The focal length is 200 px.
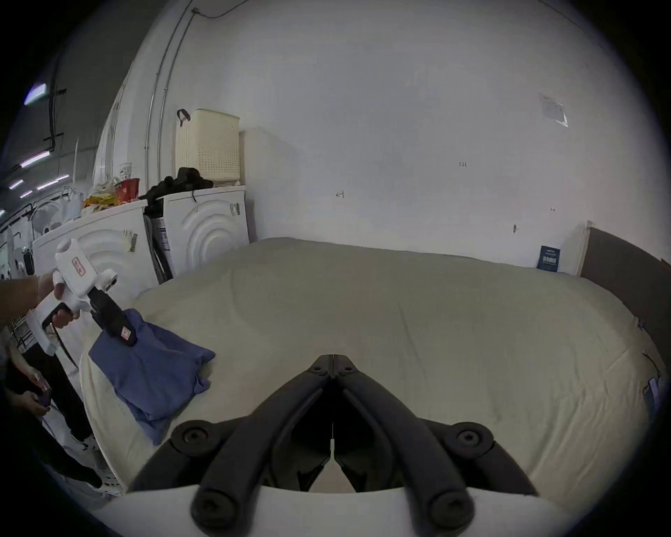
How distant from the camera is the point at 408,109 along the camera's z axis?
75.2 cm

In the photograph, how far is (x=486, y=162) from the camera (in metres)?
0.702

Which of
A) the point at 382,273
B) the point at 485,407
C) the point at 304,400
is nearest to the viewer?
the point at 304,400

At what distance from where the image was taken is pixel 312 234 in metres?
1.175

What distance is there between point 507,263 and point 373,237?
2.555ft

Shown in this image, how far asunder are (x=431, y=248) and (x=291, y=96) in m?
1.227

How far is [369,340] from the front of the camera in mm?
353

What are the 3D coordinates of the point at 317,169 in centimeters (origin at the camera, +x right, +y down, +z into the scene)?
(-10.2, -56.2, 103.0)

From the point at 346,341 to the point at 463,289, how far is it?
41.8 centimetres

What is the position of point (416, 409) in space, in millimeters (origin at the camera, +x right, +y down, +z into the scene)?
(110, 190, 212)

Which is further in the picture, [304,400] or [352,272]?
[352,272]

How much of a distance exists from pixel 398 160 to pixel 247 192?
3.284 feet

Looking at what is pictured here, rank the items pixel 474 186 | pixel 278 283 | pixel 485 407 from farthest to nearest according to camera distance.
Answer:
pixel 474 186 > pixel 278 283 > pixel 485 407

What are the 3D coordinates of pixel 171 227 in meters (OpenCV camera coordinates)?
(-0.727, -0.184, 0.672)

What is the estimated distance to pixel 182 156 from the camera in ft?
2.604

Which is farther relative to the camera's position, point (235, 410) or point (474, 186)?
point (474, 186)

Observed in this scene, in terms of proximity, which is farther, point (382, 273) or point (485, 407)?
point (382, 273)

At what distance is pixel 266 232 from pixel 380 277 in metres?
0.946

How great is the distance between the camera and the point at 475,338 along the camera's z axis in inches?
12.84

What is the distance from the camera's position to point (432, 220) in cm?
91.2

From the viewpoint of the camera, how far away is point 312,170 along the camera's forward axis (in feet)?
3.417

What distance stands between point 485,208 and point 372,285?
76.7 centimetres

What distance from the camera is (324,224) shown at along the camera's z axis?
1.127 m
